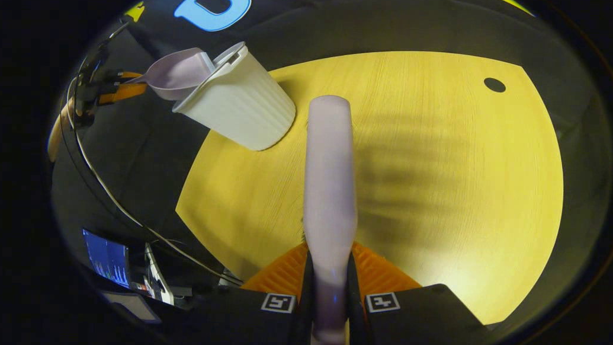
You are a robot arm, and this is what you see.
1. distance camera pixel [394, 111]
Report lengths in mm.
312
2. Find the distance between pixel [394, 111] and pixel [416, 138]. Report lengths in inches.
3.0
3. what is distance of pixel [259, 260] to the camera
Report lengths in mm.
362
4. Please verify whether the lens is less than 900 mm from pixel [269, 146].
yes
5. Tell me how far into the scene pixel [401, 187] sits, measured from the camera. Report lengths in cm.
26.7
